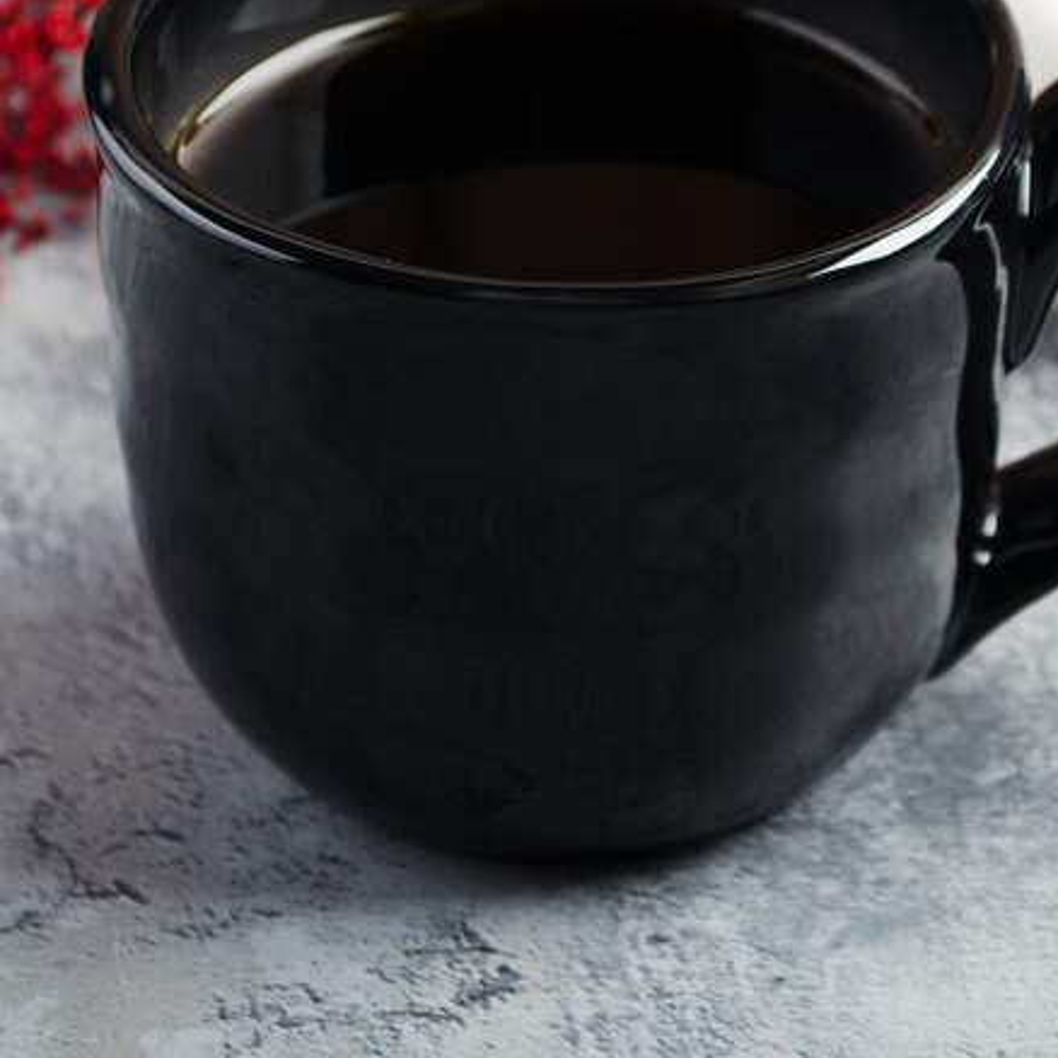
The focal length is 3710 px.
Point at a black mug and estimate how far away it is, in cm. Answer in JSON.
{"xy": [684, 421], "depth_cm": 33.2}
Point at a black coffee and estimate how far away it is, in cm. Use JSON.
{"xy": [566, 138], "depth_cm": 39.8}
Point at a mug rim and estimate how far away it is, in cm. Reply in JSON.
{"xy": [358, 266], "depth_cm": 32.5}
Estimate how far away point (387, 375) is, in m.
0.330
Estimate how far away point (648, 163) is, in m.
0.397
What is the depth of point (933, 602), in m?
0.371
